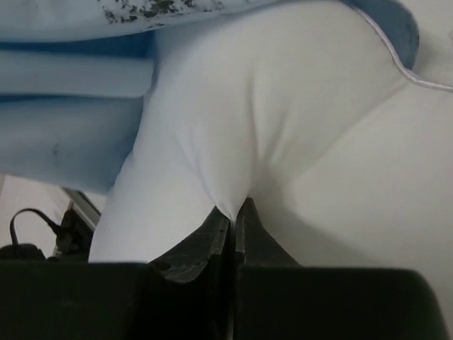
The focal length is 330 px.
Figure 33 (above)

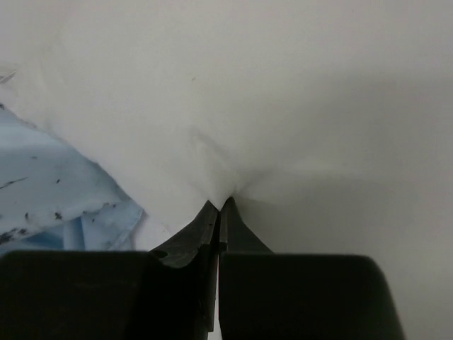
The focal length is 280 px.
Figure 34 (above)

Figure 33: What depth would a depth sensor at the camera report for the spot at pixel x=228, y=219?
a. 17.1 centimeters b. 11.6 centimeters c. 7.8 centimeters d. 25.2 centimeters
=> b
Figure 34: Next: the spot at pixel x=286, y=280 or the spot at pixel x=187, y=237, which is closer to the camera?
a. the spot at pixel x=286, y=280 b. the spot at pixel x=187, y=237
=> a
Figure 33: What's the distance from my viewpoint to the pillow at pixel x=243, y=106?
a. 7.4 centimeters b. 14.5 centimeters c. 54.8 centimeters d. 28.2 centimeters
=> b
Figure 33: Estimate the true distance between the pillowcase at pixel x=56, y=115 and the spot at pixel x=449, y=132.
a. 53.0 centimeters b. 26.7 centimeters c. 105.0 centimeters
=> b
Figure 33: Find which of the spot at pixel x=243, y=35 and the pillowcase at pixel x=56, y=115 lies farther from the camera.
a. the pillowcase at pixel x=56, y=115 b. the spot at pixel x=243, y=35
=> a
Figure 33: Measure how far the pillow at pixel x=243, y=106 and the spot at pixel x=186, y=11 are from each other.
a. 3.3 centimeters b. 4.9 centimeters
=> b
